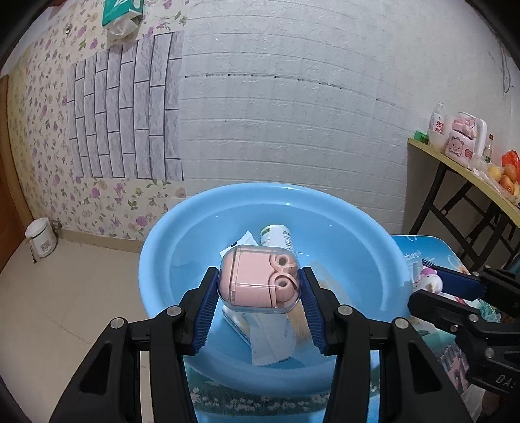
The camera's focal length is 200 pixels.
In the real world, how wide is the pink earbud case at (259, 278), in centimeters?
Around 4.4 cm across.
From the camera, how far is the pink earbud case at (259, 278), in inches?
Its depth is about 4.1 in.
